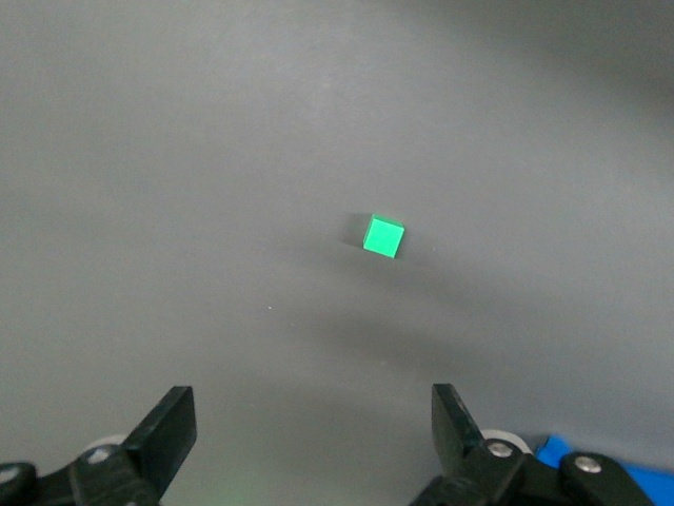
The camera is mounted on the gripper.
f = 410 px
[INFO] left-right and up-down from the tool axis to the green cube @ 383,236 (mm; positive means right and down): 59, -59
